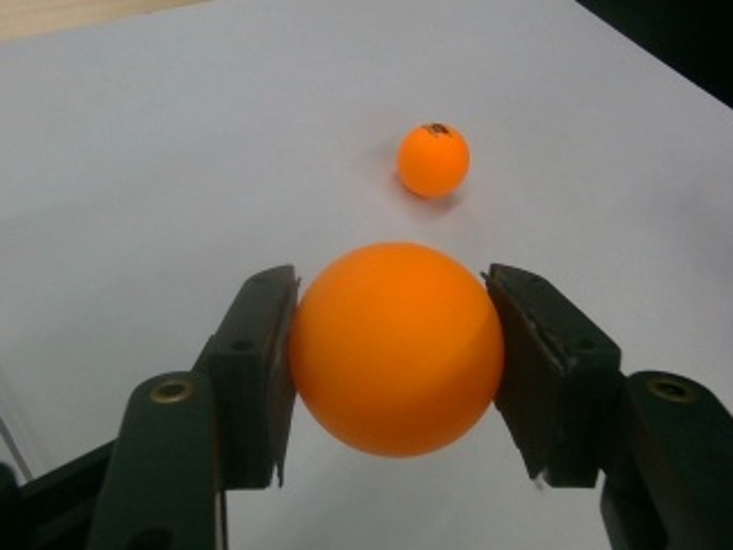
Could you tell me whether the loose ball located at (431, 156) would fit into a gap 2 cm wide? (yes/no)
No
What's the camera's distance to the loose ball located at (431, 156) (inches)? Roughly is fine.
10 in
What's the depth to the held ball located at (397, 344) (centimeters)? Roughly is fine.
7 cm
